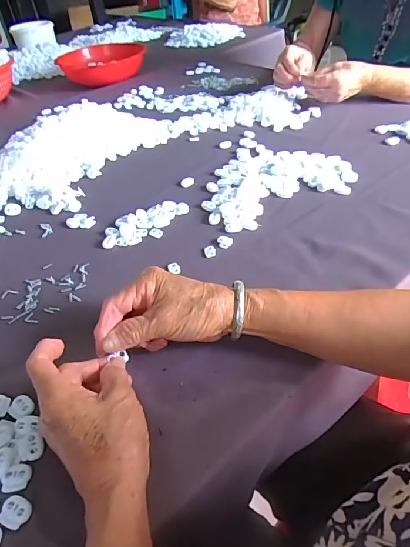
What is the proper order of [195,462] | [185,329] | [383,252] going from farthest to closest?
[383,252] → [185,329] → [195,462]

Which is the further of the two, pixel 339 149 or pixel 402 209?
pixel 339 149

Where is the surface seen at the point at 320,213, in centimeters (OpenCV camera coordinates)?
(15.6, -8.0, 53.9)

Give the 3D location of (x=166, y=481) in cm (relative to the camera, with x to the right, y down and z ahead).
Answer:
(-2.8, 15.2, 29.3)

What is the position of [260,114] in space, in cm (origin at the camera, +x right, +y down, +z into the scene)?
(10.9, -31.1, 78.6)

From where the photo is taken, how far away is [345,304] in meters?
0.345

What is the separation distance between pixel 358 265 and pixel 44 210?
1.463ft

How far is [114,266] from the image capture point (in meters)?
0.493

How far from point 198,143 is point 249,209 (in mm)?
257

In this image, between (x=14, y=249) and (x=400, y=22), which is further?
(x=400, y=22)

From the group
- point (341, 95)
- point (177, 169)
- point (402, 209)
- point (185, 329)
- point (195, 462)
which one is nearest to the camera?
point (195, 462)

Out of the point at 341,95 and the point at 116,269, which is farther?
the point at 341,95

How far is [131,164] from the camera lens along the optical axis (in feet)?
2.299

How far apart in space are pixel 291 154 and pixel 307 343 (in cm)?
40.3

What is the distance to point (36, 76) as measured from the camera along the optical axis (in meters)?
1.228

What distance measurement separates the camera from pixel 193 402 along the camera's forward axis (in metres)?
0.346

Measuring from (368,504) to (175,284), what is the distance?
23.2cm

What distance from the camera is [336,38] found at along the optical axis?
1.039 meters

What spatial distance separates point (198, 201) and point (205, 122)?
0.924ft

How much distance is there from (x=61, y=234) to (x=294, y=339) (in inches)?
13.99

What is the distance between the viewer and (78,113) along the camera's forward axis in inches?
28.99

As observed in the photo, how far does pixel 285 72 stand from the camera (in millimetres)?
799

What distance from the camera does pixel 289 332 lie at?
13.77 inches
